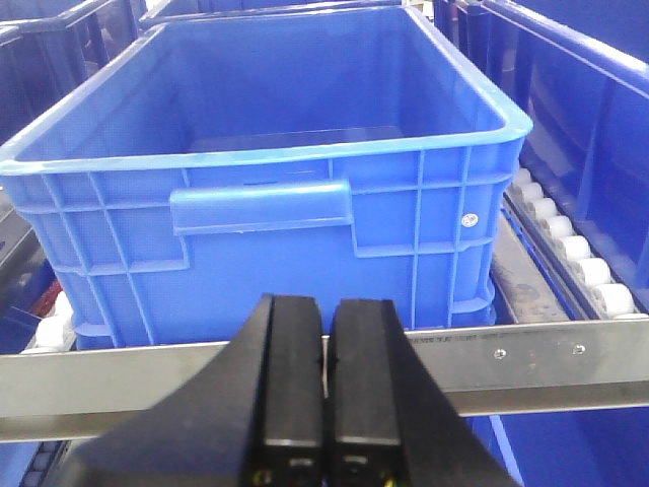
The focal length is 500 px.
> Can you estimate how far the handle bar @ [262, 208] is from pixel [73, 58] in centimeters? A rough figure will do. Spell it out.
Sixty centimetres.
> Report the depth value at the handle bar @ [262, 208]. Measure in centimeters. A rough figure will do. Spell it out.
Twenty-nine centimetres.
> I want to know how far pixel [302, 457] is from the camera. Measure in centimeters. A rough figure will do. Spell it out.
Eight centimetres.
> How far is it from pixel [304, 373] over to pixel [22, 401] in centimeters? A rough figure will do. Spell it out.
Thirty-seven centimetres.
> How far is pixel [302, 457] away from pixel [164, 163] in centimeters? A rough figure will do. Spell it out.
Twenty-three centimetres.
